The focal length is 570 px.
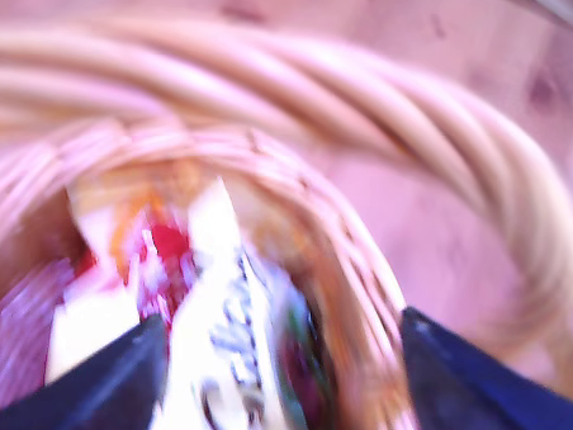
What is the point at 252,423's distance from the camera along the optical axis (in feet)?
0.596

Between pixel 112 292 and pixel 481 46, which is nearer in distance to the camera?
pixel 112 292

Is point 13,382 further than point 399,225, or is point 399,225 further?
point 399,225

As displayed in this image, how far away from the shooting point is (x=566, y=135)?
421 millimetres

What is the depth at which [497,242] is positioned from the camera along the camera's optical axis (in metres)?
0.369

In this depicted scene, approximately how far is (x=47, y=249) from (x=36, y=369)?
0.184 ft

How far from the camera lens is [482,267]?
36.0 cm

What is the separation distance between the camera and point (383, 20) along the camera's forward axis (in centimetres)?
43.5

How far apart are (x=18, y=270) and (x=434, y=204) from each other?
24.9 centimetres

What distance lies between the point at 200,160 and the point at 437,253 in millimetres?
188

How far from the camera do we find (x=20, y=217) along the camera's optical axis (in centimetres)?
20.0

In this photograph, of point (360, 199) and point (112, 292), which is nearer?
point (112, 292)

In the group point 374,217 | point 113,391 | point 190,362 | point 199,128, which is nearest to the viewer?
point 113,391

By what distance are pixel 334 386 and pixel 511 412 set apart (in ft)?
0.534

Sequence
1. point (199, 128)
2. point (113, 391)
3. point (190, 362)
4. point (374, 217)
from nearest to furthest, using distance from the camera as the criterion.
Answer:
point (113, 391) → point (190, 362) → point (199, 128) → point (374, 217)

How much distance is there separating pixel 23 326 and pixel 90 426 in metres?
0.186

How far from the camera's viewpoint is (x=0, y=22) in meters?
0.367

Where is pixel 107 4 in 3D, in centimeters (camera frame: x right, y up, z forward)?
(-12.4, 14.5, 39.0)

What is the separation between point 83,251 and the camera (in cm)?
26.0

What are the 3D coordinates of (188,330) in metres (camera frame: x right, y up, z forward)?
(-0.031, -0.036, 0.179)

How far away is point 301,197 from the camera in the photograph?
227mm

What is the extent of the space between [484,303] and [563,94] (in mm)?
191

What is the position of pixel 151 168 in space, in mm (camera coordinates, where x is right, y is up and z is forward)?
(-54, 19, 227)
